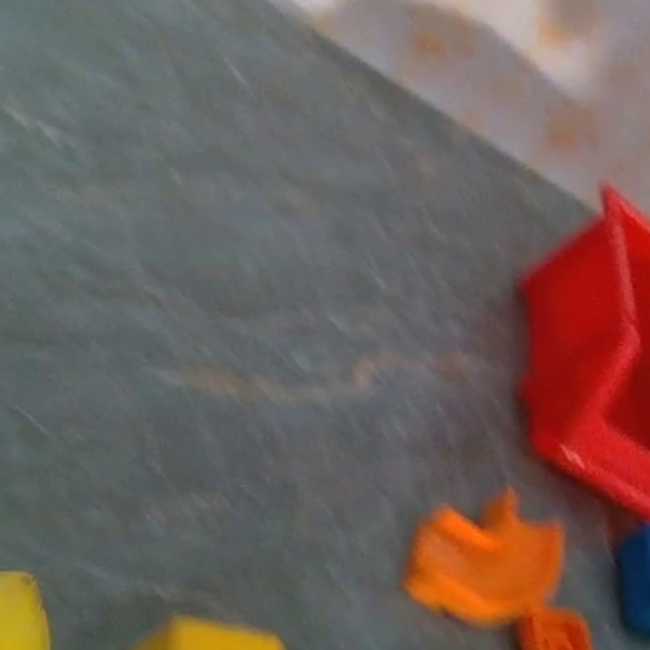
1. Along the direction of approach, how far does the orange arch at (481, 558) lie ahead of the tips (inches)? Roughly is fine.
7 inches
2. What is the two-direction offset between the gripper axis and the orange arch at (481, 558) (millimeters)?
right by 23 millimeters, down by 158 millimeters
